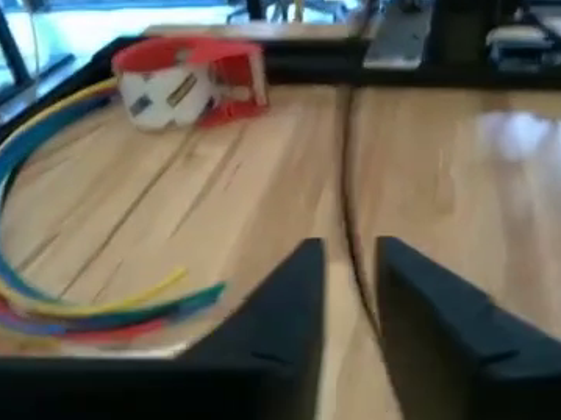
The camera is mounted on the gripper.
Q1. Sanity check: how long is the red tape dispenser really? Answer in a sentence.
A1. The physical length of the red tape dispenser comes to roughly 124 millimeters.

